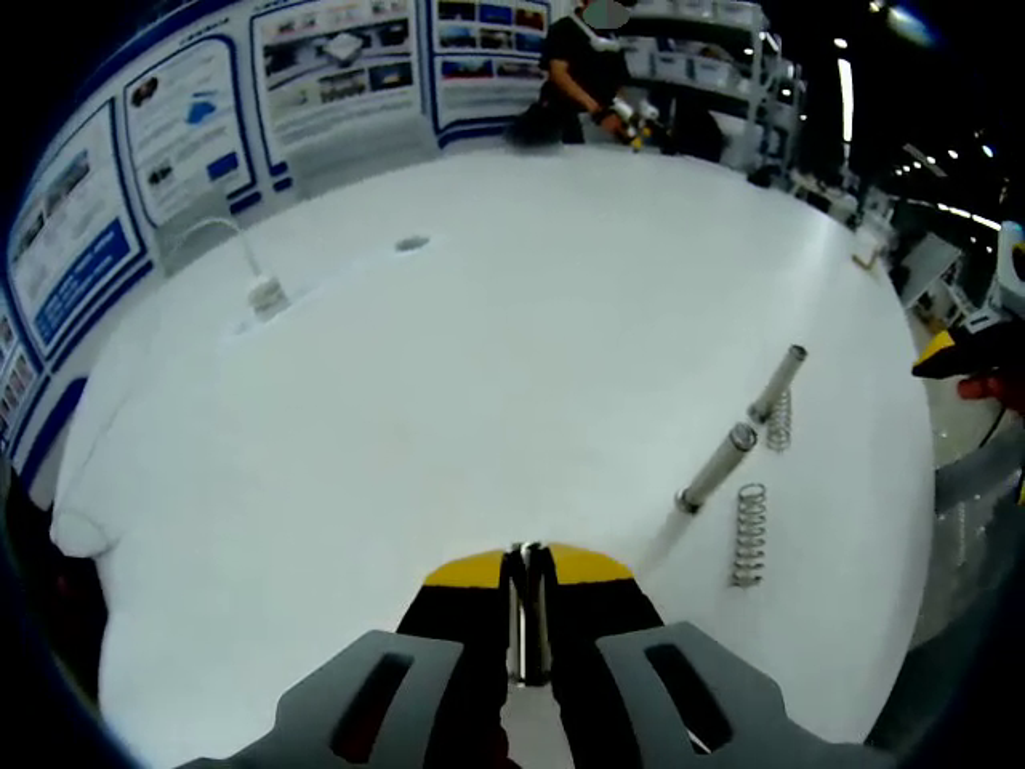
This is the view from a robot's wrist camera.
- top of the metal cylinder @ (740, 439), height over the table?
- approx. 5.7 cm
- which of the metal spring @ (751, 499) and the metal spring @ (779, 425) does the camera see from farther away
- the metal spring @ (779, 425)
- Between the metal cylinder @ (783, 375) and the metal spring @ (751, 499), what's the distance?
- approx. 7.2 cm
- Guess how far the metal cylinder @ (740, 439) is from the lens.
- approx. 10.6 cm
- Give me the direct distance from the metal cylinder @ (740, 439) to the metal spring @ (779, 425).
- approx. 11.4 cm
